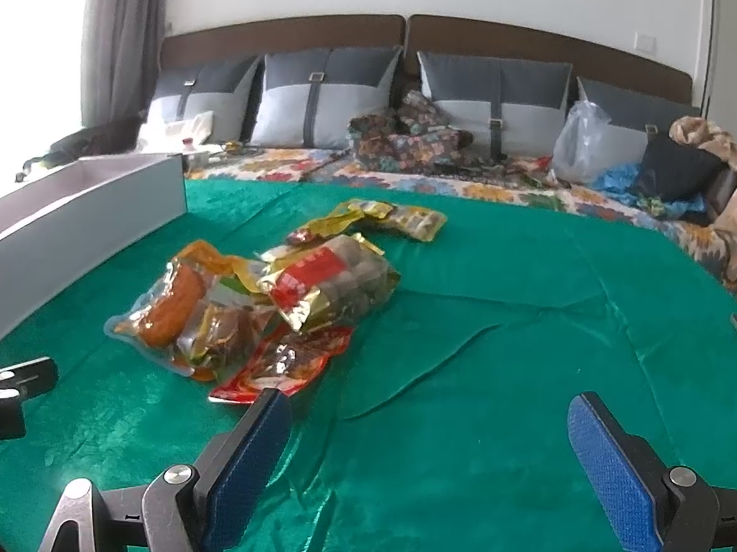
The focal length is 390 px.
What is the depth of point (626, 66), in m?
1.35
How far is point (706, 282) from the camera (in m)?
0.51
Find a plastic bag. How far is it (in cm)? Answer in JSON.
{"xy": [576, 160], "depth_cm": 131.5}
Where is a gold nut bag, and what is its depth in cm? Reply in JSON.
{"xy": [344, 277], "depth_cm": 33.0}
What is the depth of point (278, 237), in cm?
50.5
